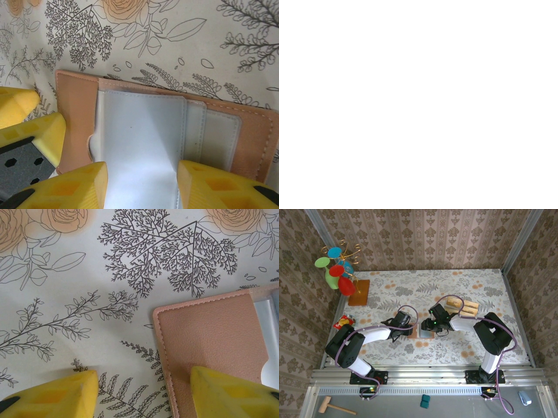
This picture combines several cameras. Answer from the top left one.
What's the camera's distance to the card holder at 74,113? (in cm)
14.0
Left or right of the gripper: the card holder at 74,113?
left
How much should the hand move up or down, in its own frame, to line up with the card holder at 74,113? (in cm) Use signs: + is down.
-0.6
